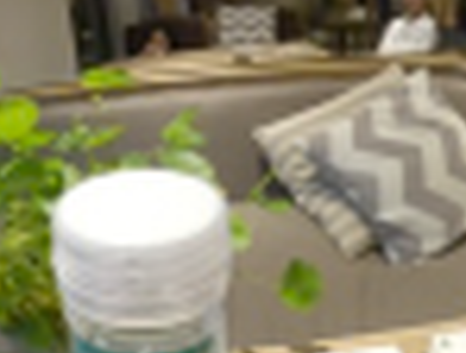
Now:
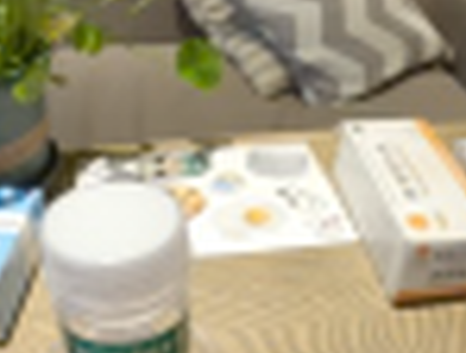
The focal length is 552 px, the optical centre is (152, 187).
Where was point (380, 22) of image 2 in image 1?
[458, 174]
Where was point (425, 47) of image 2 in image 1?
out of view
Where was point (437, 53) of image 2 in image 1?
out of view
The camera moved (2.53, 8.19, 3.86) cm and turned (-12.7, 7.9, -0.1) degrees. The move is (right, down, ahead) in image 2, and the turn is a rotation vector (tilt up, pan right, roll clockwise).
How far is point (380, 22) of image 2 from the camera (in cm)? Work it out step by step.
Same point in image 1: (458, 174)
Lens distortion: too large to triangulate
Estimated depth ≈ 108.4 cm
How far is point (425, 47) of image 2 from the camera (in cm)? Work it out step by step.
Same point in image 1: out of view, so can't triangulate
Estimated depth ≈ 109.3 cm
